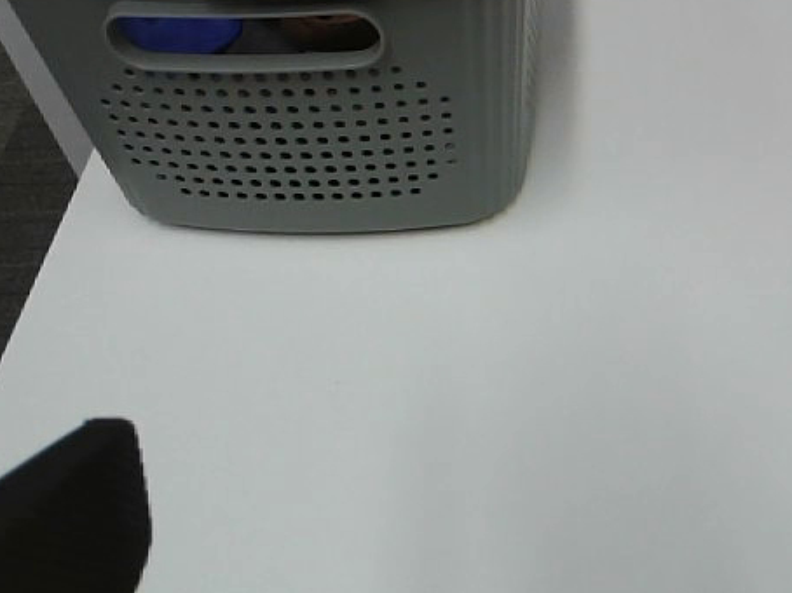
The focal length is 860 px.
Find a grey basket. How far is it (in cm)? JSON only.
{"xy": [403, 133], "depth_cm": 42.5}
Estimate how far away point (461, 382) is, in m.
0.419
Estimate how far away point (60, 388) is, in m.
0.430
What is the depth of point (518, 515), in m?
0.373
